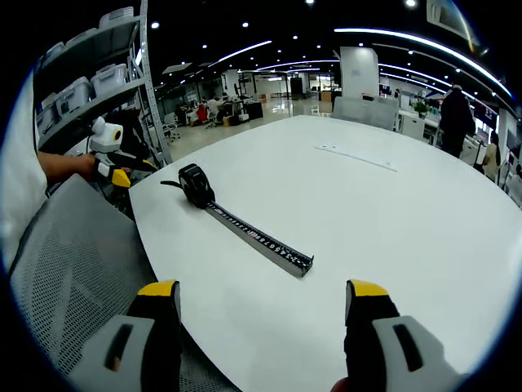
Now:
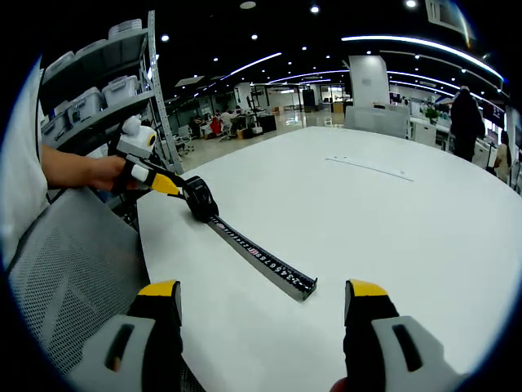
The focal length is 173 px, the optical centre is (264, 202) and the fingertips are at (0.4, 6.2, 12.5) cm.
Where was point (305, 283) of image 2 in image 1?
[303, 261]
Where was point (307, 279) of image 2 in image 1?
[305, 257]
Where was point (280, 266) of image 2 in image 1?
[278, 247]
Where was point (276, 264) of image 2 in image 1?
[275, 244]
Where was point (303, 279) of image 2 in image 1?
[300, 258]
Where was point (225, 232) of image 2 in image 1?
[223, 217]
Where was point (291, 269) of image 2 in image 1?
[289, 248]
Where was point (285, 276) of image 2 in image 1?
[284, 255]
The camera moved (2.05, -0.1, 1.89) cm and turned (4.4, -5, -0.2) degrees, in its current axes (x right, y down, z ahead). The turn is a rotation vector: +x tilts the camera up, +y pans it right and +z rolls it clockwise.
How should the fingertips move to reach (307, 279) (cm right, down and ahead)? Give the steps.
Match in image 1: (305, 257)
Lens distortion: too large to triangulate
Depth by eye ≈ 18.2 cm
Right of the camera ≈ 5.0 cm
Down from the camera ≈ 9.0 cm
Offset = (right, down, depth) - fingertips = (5.0, 9.0, 18.2) - (0.4, 6.2, 12.5) = (4.6, 2.8, 5.7) cm
Is that point where the fingertips would close? no
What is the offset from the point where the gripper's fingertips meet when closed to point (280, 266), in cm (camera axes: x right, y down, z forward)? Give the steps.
Match in image 1: (278, 247)
Lens distortion: small
Without the rotation = (278, 247) rotated by (-4.4, 5, 0.2) degrees = (294, 262)
Parallax in x = 294 - 280 = 14 px
Pixels from centre = 294 - 264 = 30 px
Depth = (focal length * move right - pixels from centre * move ahead) / parallax = (173 * 2.05 - 30 * 1.89) / 14 = (354.65 - 56.7) / 14 = 297.95 / 14 = 21.3 cm
Right of the camera ≈ 2.1 cm
Down from the camera ≈ 8.4 cm
Offset = (right, down, depth) - fingertips = (2.1, 8.4, 21.3) - (0.4, 6.2, 12.5) = (1.7, 2.2, 8.8) cm
Is that point where the fingertips would close? no
